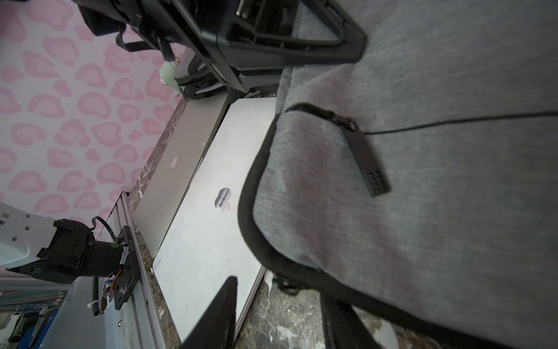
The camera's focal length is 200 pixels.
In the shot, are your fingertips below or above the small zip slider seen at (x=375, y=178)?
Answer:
below
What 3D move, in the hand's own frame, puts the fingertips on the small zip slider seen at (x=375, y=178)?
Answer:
4.2 cm right; 4.9 cm up; 1.3 cm forward
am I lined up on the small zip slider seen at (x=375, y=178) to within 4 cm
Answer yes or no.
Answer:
no
